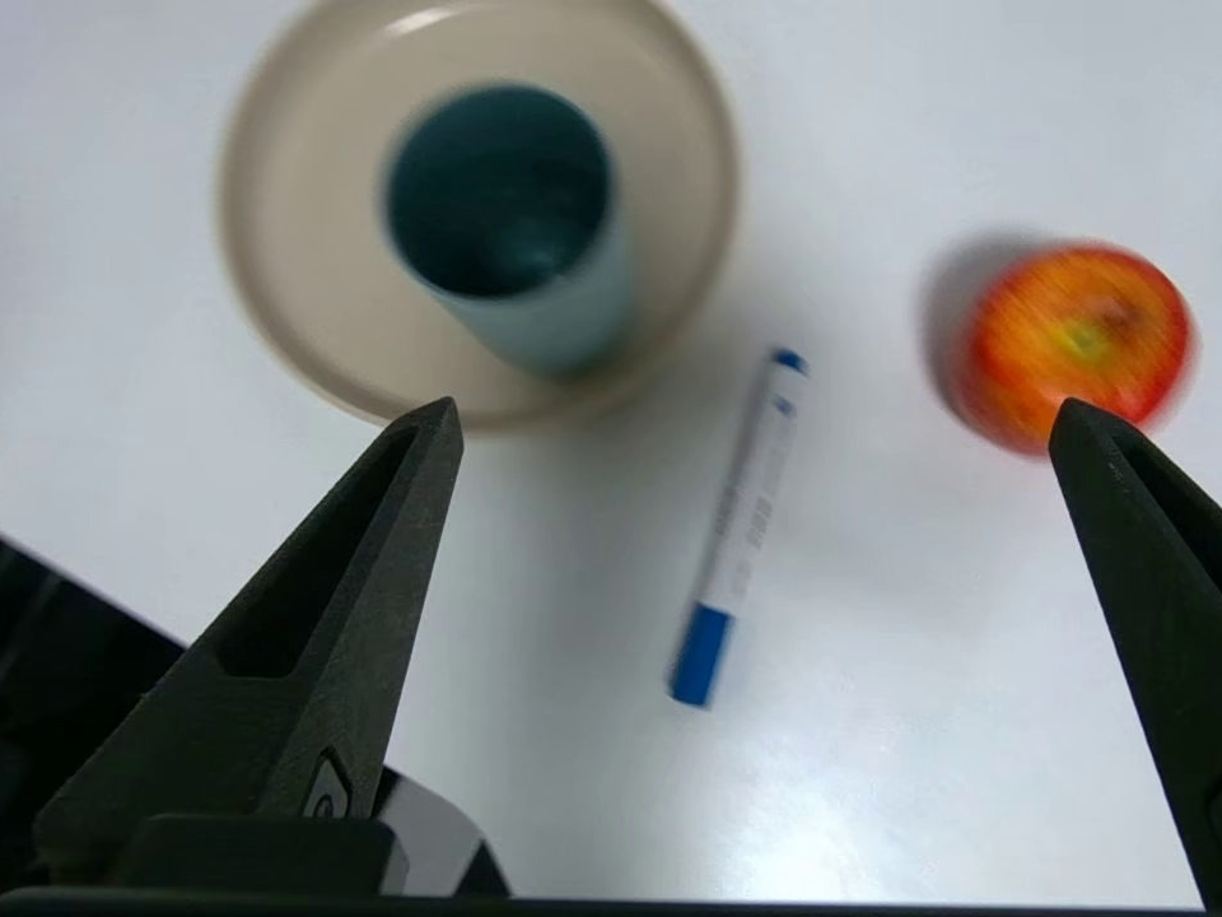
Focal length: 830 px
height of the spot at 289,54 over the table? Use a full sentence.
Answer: Relative to the table, the height of the spot at 289,54 is 0.016m.
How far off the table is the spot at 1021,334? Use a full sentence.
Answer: The spot at 1021,334 is 0.066m above the table.
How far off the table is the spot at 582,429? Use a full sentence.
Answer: Measured up from the table, the spot at 582,429 is at 0.000m.
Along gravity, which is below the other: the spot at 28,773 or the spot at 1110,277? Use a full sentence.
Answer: The one that's lower is the spot at 28,773.
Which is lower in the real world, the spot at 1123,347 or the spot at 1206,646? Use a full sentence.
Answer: Of the spot at 1123,347 and the spot at 1206,646, the spot at 1123,347 is lower.
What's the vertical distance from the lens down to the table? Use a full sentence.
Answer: The lens's height over the table is 0.342m.
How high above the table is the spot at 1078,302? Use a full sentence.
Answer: Measured up from the table, the spot at 1078,302 is at 0.067m.
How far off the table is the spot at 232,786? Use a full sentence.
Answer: The spot at 232,786 is 0.271m above the table.
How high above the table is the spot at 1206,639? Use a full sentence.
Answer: Measured up from the table, the spot at 1206,639 is at 0.252m.
